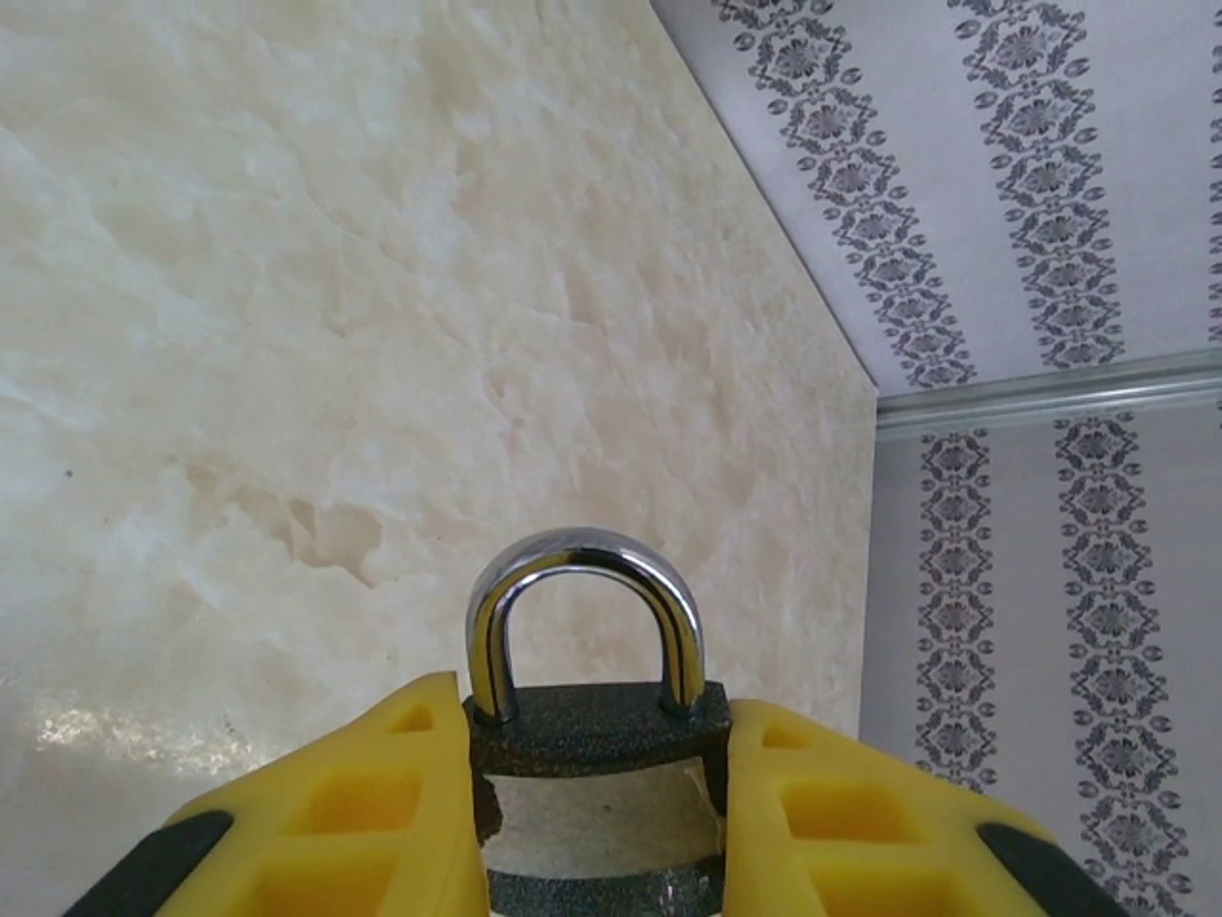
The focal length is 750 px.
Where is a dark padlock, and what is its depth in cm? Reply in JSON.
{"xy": [548, 730], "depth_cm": 8.7}
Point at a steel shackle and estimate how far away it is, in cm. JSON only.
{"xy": [600, 553], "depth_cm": 8.7}
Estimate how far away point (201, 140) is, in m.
0.244
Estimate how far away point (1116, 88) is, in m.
0.508
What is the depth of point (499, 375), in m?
0.350
